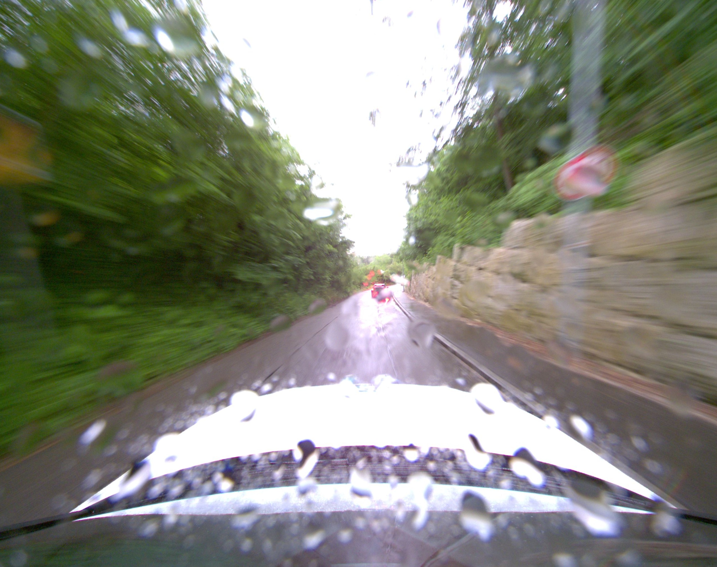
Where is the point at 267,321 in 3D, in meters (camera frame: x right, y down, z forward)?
(-3.05, 1.25, 8.56)

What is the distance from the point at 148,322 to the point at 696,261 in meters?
7.92

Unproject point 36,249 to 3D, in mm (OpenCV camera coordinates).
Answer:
(-4882, -485, 4007)

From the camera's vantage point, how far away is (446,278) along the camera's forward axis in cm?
1242

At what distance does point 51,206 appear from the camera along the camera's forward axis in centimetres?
290

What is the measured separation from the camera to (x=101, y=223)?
5460 millimetres

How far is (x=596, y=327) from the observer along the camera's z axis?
4.17m

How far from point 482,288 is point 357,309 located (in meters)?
8.73

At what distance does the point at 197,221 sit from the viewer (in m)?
8.40

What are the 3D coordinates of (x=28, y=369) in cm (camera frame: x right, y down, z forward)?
(-381, 98, 304)

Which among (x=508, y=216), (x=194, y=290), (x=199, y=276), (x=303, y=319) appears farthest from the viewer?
(x=303, y=319)

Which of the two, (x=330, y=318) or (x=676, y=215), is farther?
(x=330, y=318)

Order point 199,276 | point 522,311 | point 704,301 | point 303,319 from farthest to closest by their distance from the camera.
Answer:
point 303,319
point 199,276
point 522,311
point 704,301

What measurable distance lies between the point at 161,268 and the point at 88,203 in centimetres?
293

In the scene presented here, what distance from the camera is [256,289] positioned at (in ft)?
26.8

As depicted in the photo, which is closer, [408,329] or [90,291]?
[90,291]

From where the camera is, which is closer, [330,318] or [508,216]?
[508,216]

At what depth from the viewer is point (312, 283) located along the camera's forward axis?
17.2m

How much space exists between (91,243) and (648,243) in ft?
30.0

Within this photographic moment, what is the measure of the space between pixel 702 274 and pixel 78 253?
8713 mm

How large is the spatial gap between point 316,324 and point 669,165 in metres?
9.11

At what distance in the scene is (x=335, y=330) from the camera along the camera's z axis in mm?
8853

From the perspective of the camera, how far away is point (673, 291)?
10.4 ft
